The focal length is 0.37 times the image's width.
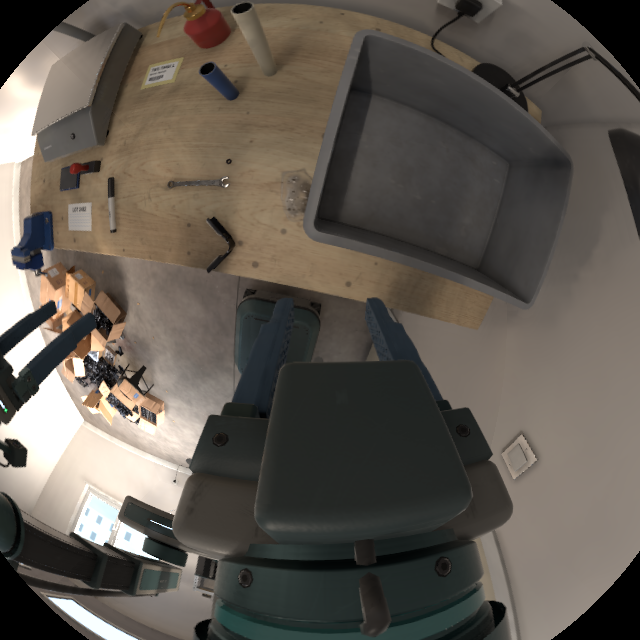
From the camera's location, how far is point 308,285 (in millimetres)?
473

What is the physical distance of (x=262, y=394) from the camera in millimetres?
84

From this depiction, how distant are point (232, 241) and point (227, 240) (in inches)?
0.84

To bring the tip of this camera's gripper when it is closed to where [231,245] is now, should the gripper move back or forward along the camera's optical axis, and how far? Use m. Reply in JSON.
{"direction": "forward", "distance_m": 0.240}

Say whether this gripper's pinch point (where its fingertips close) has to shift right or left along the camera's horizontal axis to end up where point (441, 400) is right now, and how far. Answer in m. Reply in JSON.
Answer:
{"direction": "right", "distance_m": 0.038}

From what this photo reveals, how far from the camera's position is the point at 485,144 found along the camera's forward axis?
305 millimetres

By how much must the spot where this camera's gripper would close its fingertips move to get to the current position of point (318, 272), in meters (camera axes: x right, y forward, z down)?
(-0.010, 0.292, -0.085)

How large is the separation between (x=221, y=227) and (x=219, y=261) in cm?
6.8

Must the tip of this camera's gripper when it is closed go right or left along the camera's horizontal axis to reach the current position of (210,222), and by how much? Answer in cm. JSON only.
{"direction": "left", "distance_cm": 20.7}

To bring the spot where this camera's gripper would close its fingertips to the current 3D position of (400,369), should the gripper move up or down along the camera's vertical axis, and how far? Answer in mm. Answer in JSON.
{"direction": "down", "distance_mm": 19}

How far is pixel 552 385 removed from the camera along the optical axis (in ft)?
1.090

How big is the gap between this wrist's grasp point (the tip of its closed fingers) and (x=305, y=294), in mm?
1293

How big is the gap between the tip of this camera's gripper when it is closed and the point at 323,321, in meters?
1.371

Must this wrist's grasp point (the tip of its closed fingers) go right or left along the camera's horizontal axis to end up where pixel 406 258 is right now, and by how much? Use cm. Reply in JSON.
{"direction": "right", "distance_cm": 9.7}

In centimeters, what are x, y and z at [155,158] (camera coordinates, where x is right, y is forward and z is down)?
(-34.1, 32.8, -33.5)

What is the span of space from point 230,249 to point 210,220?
0.068 meters

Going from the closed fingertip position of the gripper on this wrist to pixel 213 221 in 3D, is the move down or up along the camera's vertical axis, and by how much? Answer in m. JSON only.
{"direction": "up", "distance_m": 0.181}

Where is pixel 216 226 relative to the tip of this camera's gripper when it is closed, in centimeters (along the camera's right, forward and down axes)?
(-20.6, 23.5, -17.1)

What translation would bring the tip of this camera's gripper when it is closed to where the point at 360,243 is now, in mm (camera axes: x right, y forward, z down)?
(39, 91, -79)

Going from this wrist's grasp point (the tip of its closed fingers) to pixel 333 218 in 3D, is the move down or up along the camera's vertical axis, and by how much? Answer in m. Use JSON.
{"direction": "up", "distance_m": 0.177}
